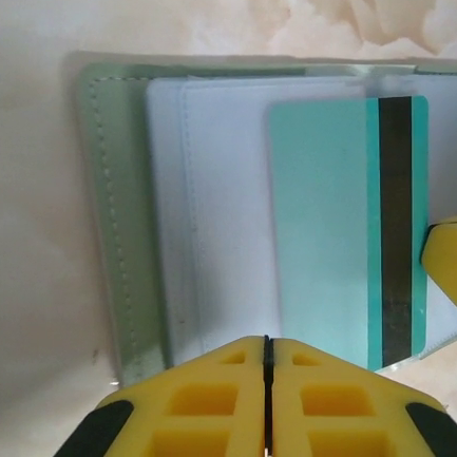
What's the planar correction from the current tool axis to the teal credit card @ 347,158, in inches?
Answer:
0.9 in right; 1.3 in up.
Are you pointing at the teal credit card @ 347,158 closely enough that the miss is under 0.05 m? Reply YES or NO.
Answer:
YES
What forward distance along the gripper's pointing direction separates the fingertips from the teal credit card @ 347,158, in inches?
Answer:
Roughly 1.8 in.
